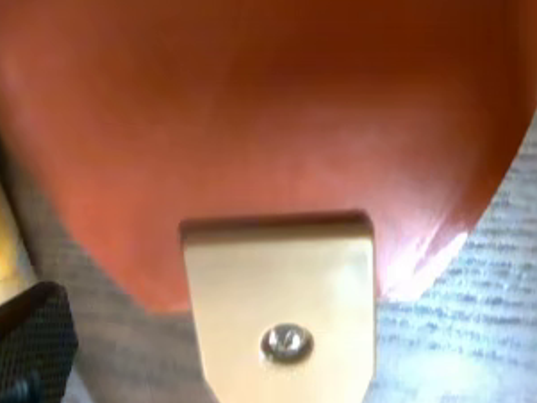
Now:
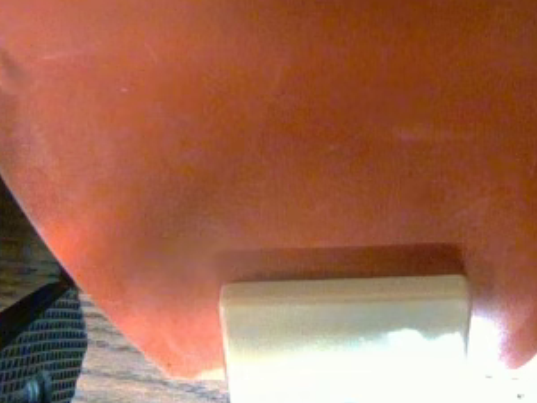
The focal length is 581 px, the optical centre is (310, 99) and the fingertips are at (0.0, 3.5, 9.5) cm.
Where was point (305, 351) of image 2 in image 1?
[251, 281]
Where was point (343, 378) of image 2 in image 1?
[282, 303]
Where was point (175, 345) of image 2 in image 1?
[151, 282]
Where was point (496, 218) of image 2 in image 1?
[390, 178]
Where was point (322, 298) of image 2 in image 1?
[262, 241]
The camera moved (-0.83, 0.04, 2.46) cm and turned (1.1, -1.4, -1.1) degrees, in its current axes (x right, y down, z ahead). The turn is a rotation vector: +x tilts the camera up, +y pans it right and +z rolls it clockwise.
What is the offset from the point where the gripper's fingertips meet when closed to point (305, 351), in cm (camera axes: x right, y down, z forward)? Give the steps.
Match in image 1: (251, 281)
Lens distortion: small
Without the rotation = (251, 281) rotated by (-1.1, 1.4, 1.1) degrees = (261, 292)
Disparity in y = 292 - 351 = -59 px
Pixels from centre = 292 - 99 = 193 px
Depth = (focal length * move down - pixels from centre * move ahead) / disparity = (581 * 0.04 - 193 * 2.46) / (-59) = (23.24 - 474.78) / (-59) = -451.54 / (-59) = 7.7 cm
Right of the camera = (x - centre x) * depth / focal length = (305 - 310) * 7.7 / 581 = -0.1 cm
Down from the camera = (y - centre y) * depth / focal length = (351 - 99) * 7.7 / 581 = 3.3 cm
Offset = (right, down, depth) - fingertips = (-0.1, 3.3, 7.7) - (0.0, 3.5, 9.5) = (-0.1, -0.2, -1.8) cm
Would closing now pinch that exact spot? yes
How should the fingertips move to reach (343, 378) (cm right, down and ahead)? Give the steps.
Match in image 1: (282, 303)
Lens distortion: small
Without the rotation = (282, 303) rotated by (-1.1, 1.4, 1.1) degrees = (292, 315)
Disparity in y = 315 - 378 = -63 px
Pixels from centre = 315 - 99 = 216 px
Depth = (focal length * move down - pixels from centre * move ahead) / disparity = (581 * 0.04 - 216 * 2.46) / (-63) = (23.24 - 531.36) / (-63) = -508.12 / (-63) = 8.1 cm
Right of the camera = (x - centre x) * depth / focal length = (343 - 310) * 8.1 / 581 = 0.5 cm
Down from the camera = (y - centre y) * depth / focal length = (378 - 99) * 8.1 / 581 = 3.9 cm
Offset = (right, down, depth) - fingertips = (0.5, 3.9, 8.1) - (0.0, 3.5, 9.5) = (0.5, 0.4, -1.4) cm
Would closing now pinch that exact spot? yes
